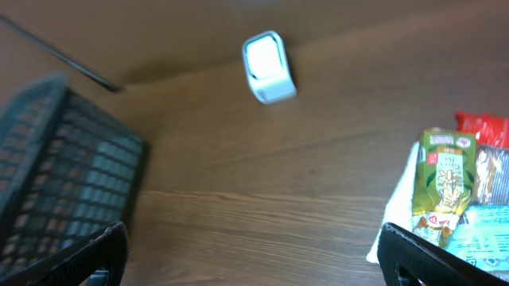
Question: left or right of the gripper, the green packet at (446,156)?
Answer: right

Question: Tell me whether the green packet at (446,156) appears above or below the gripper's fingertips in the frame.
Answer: above

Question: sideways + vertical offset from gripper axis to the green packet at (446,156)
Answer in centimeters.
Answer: right by 23.7 and down by 7.5

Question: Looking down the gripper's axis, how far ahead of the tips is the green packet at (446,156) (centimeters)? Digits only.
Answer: 20.8

